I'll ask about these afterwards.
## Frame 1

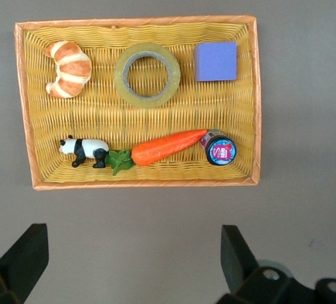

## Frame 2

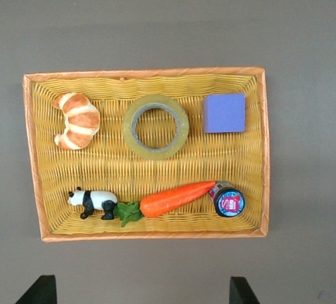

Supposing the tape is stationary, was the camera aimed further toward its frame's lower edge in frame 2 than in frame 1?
No.
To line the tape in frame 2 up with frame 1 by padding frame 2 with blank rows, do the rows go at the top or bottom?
Bottom.
